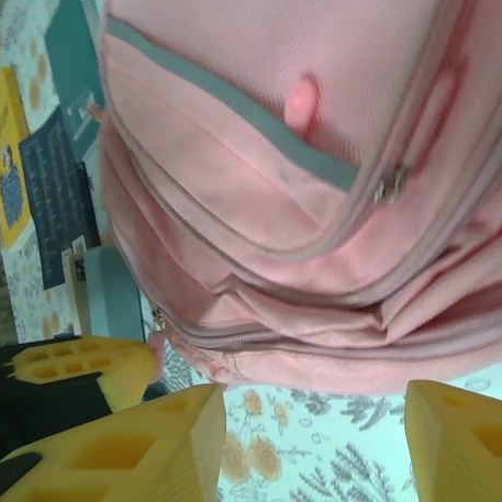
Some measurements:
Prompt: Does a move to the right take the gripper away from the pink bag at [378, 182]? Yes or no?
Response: no

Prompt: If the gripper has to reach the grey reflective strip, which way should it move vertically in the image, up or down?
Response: up

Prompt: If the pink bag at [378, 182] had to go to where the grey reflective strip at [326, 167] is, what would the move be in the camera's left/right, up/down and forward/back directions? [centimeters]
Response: 1.8 centimetres to the left, 0.6 centimetres up and 0.7 centimetres forward

